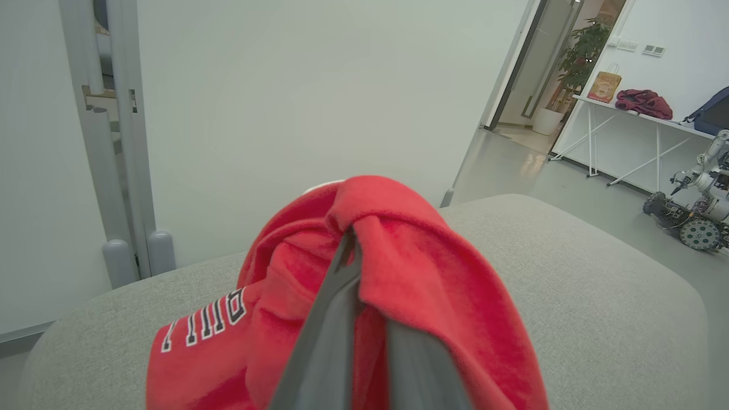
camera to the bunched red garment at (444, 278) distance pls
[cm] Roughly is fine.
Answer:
9 cm
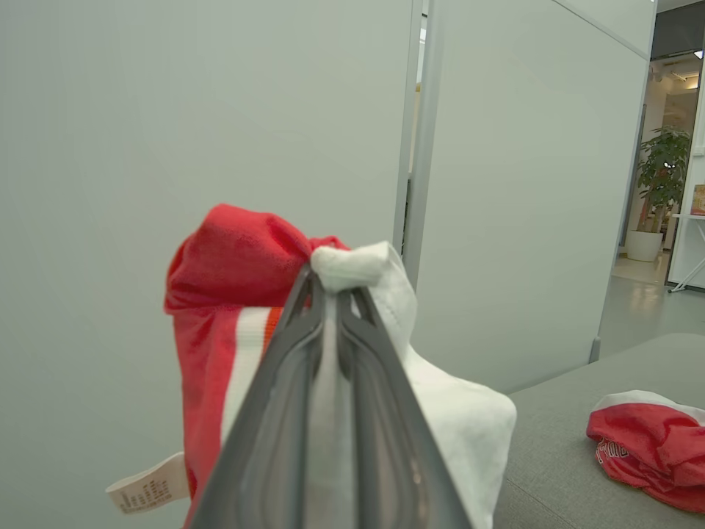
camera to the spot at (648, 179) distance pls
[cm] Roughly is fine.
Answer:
408 cm
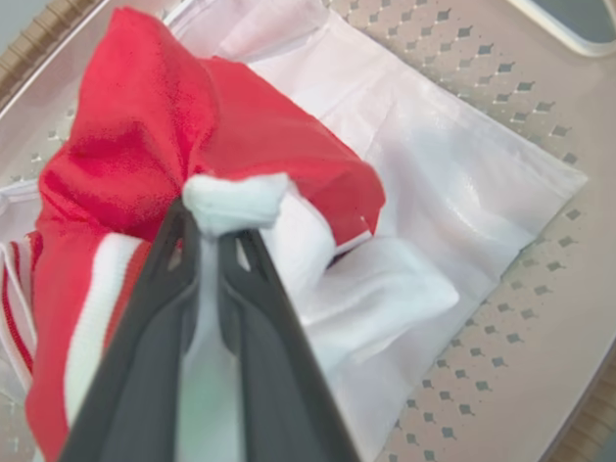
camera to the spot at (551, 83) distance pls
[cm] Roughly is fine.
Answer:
23 cm
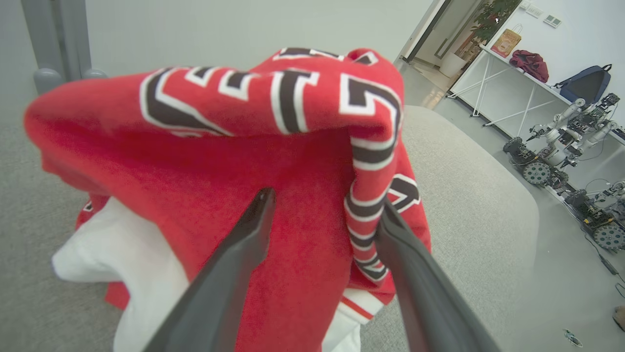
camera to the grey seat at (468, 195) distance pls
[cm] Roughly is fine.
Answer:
45 cm
